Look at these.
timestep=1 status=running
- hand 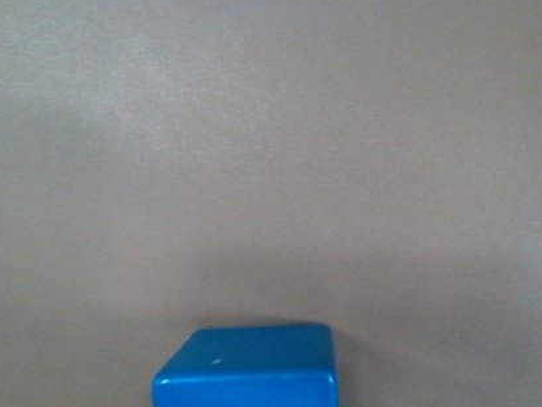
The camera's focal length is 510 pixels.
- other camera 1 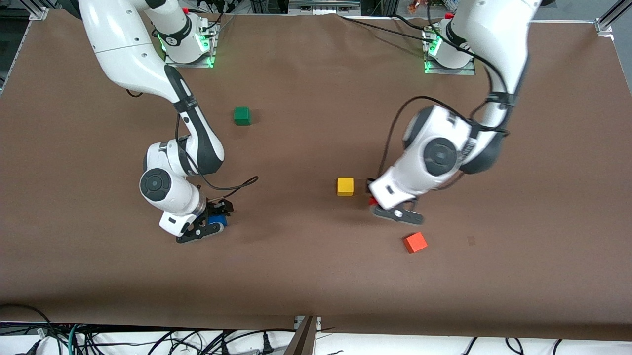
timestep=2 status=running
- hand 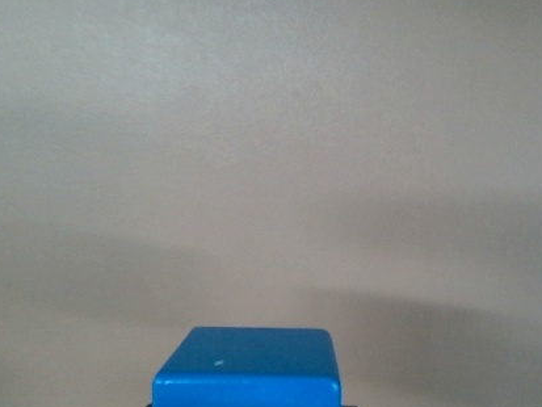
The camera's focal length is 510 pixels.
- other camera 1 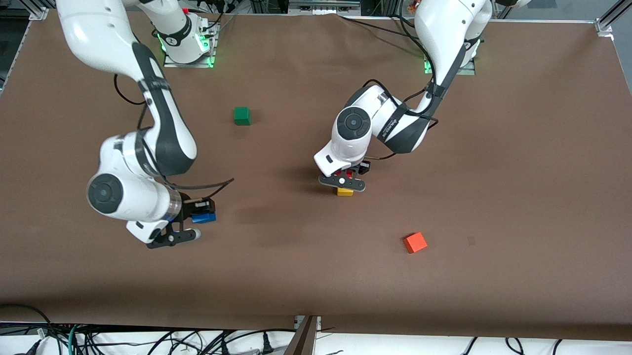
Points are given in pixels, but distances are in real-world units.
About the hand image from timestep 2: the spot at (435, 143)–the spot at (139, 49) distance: 177 mm
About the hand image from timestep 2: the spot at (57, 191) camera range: 327 mm
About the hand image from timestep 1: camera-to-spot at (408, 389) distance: 171 mm
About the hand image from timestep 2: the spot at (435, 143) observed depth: 282 mm
